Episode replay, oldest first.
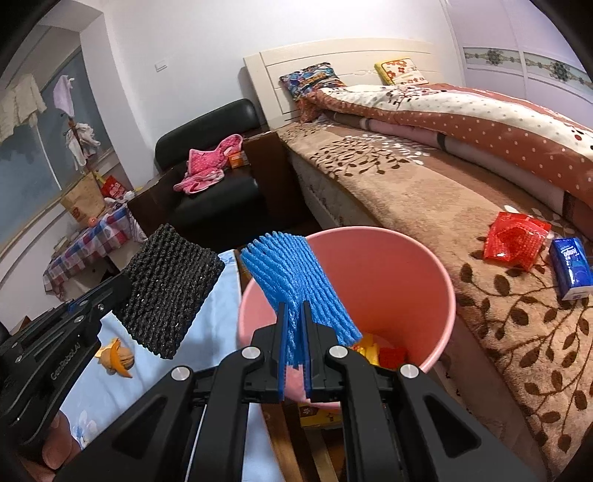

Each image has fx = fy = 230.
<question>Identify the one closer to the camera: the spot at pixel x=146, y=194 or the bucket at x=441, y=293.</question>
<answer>The bucket at x=441, y=293</answer>
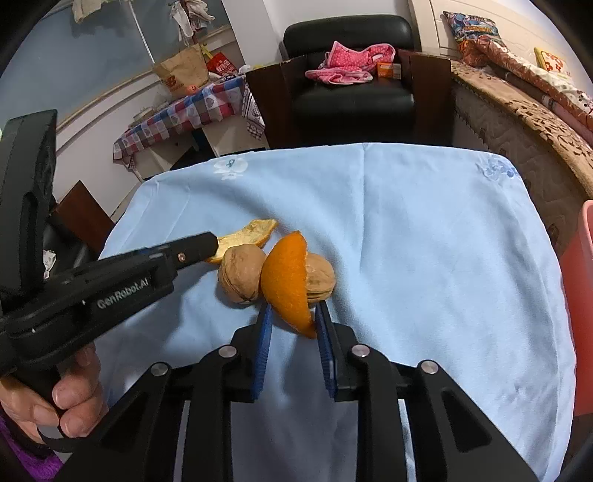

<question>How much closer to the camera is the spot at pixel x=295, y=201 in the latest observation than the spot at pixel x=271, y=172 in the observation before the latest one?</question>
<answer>90.3 cm</answer>
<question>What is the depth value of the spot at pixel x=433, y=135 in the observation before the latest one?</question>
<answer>Approx. 44.2 cm</answer>
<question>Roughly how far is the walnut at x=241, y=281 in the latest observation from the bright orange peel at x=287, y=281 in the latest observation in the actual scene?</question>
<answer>Approx. 3.2 cm</answer>
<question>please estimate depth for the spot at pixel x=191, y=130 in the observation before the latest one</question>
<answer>Approx. 132.7 cm</answer>
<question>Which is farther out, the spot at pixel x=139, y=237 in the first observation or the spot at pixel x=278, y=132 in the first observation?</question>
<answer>The spot at pixel x=278, y=132 in the first observation</answer>
